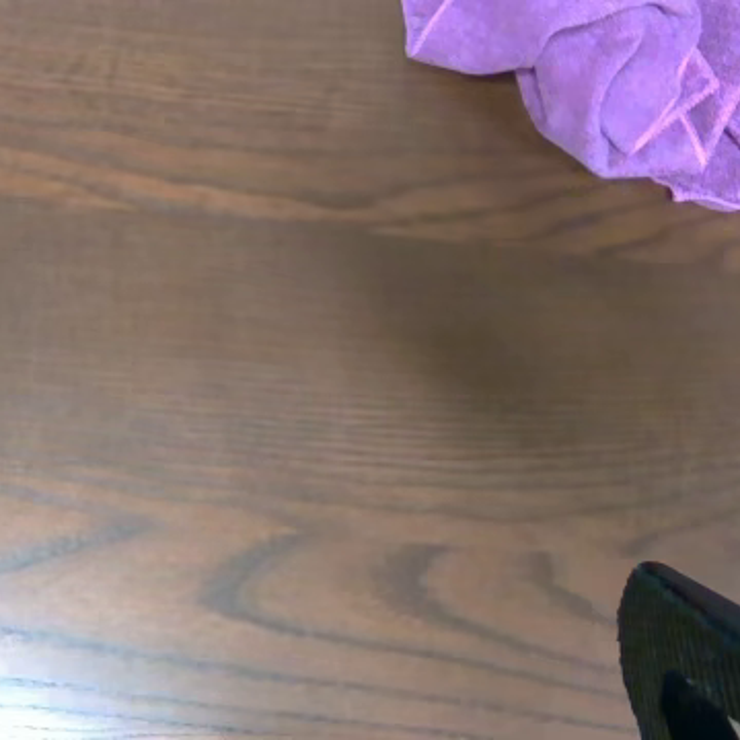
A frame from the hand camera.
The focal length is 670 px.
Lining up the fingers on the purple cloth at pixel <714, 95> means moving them 25.5 centimeters to the right and 5.5 centimeters up.
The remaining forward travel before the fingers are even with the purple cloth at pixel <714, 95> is 36.4 centimeters.
